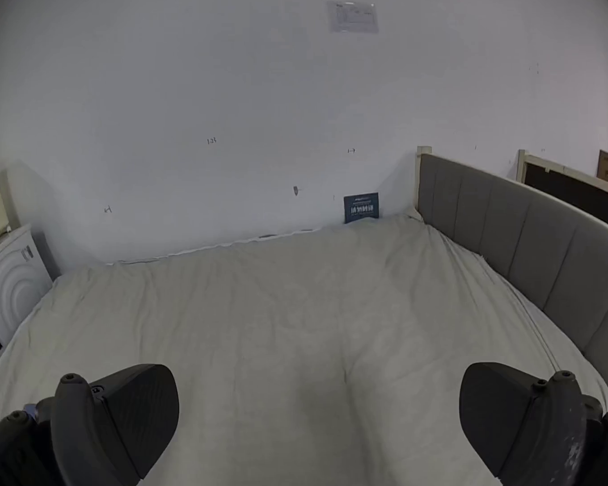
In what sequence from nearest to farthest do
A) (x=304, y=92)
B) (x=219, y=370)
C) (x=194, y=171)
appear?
(x=219, y=370) < (x=304, y=92) < (x=194, y=171)

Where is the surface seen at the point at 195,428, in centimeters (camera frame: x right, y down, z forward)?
(-22.2, 36.5, 38.7)

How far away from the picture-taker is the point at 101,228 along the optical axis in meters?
1.095

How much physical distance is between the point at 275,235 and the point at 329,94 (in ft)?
2.296

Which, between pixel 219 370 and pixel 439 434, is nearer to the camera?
pixel 439 434

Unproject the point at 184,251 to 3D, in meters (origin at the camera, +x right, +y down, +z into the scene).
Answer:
(-0.605, 0.042, 1.203)

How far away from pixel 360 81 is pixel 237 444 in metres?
1.292

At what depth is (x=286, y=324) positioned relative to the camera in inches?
24.89

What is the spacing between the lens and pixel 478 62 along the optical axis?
0.915 m

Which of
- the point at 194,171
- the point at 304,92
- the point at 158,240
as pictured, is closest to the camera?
the point at 304,92

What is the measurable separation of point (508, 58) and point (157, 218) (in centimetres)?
215.7

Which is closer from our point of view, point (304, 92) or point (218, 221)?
point (304, 92)

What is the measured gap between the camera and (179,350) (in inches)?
22.45

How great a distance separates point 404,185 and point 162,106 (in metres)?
1.209

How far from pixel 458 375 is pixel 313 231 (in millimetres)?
859

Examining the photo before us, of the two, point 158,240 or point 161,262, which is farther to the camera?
point 158,240

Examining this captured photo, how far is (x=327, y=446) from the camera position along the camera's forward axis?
35.0cm

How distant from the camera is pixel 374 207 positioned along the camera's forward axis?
123.5 cm

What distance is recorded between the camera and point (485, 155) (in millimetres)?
1161

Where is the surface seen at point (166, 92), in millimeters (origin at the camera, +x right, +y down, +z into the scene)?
(-606, -649, 879)

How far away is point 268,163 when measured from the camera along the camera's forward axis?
3.560 ft

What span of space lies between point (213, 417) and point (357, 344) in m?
0.356

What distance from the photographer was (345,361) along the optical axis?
1.678 ft
